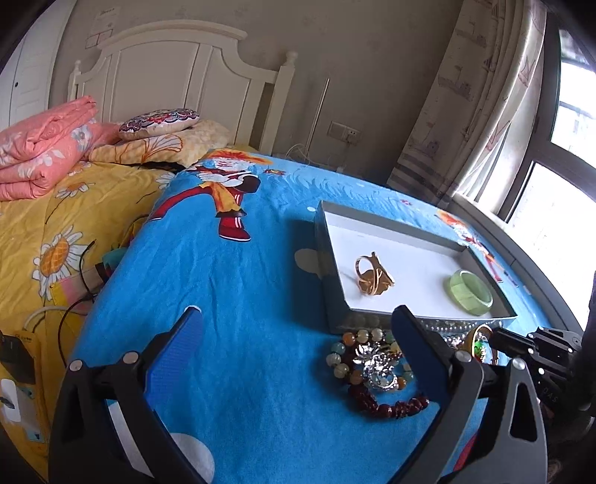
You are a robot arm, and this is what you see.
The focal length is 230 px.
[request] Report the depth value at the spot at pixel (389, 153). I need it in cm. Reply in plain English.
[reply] The spot at pixel (389, 153) sits about 118.8 centimetres away.
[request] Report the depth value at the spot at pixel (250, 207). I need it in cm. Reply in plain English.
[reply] The spot at pixel (250, 207) sits about 28.8 centimetres away.
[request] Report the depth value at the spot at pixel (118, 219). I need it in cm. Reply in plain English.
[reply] The spot at pixel (118, 219) sits about 41.1 centimetres away.
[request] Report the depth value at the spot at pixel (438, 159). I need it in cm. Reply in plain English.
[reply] The spot at pixel (438, 159) sits about 85.3 centimetres away.
